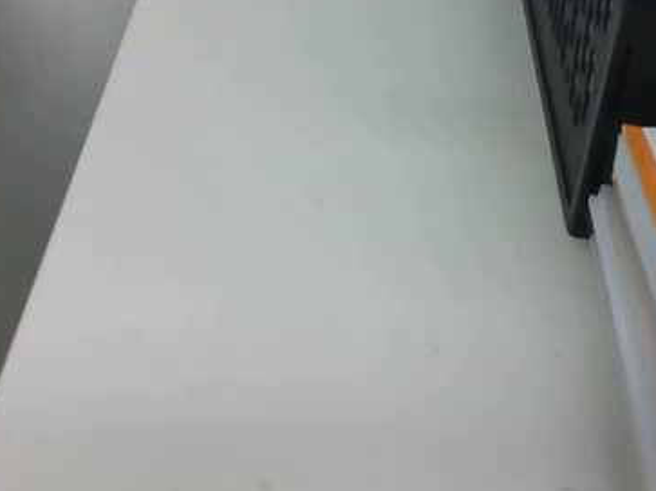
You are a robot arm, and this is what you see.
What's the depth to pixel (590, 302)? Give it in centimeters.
37.2 centimeters

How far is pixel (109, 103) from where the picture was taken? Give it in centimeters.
44.2 centimeters

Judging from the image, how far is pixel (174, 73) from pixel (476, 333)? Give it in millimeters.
183 millimeters

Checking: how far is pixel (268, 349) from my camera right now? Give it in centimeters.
34.8 centimeters

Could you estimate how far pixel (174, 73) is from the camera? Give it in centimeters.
46.1 centimeters

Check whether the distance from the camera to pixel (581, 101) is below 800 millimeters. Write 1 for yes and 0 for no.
1

